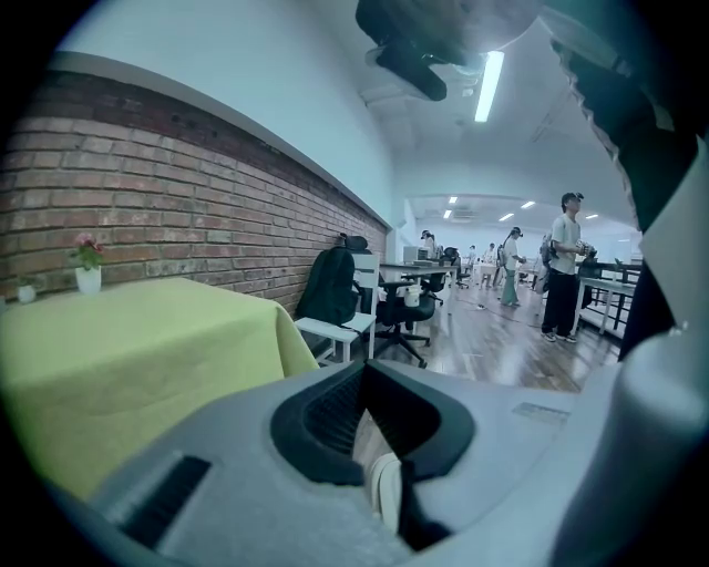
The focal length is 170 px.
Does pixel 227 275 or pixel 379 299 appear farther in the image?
pixel 379 299

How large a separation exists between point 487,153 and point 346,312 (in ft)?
12.580

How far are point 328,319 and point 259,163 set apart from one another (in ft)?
3.098

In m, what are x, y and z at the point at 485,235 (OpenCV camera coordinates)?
(3.752, -1.323, 4.153)

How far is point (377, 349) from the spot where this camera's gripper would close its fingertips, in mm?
1266

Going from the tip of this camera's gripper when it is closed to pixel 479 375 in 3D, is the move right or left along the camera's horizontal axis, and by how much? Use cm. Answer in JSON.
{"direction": "right", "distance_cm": 89.9}

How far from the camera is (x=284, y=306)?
0.972 meters

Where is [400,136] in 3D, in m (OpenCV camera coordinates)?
(0.760, -2.628, 2.448)

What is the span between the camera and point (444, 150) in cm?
255.9

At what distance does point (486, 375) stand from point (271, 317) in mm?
1492

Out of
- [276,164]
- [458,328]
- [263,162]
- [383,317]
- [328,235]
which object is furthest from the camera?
[458,328]

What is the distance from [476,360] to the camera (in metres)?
1.187

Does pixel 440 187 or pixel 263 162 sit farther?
pixel 440 187

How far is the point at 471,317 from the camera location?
2215 mm

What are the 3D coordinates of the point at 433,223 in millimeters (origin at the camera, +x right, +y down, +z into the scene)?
(2296, -1748, 4726)

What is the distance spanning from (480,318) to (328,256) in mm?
2406

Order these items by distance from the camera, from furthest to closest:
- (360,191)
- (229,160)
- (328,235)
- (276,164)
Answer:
1. (360,191)
2. (328,235)
3. (276,164)
4. (229,160)

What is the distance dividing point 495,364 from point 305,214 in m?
1.925

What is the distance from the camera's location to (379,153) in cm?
209.5

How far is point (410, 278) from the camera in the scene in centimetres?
158.1

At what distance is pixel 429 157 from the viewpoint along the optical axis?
106.88 inches

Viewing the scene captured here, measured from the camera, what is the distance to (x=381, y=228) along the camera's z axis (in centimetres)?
292.7

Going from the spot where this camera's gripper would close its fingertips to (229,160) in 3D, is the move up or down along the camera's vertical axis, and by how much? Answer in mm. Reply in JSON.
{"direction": "up", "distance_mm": 600}

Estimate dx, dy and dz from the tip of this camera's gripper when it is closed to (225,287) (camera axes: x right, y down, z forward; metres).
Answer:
(-0.602, -0.020, 0.517)

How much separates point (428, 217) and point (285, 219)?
4.882m

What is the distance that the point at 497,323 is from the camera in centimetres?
190.4
